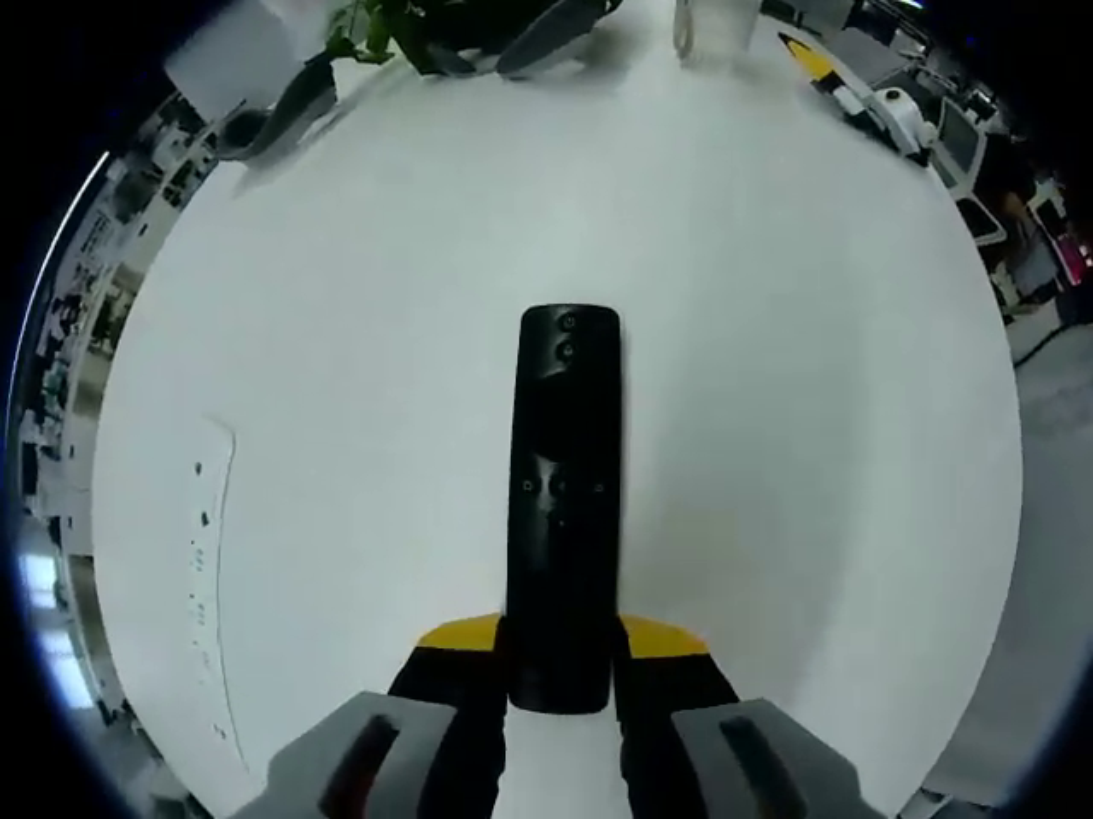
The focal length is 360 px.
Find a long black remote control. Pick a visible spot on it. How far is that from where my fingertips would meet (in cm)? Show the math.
Where the fingertips would meet: at (558, 576), depth ≈ 12.4 cm
Long black remote control: at (559, 621), depth ≈ 10.3 cm
Forward = object depth − fingertip depth = 10.3 − 12.4 = -2.1 cm
Right of the fingertips ≈ 0.1 cm
Down from the fingertips ≈ 0.8 cm
Distance = √(forward² + right² + down²) = √((-2.1)² + 0.1² + 0.8²) = 2.2 cm
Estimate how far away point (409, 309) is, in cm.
15.2
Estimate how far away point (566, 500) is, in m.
0.111
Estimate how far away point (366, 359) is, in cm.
14.9
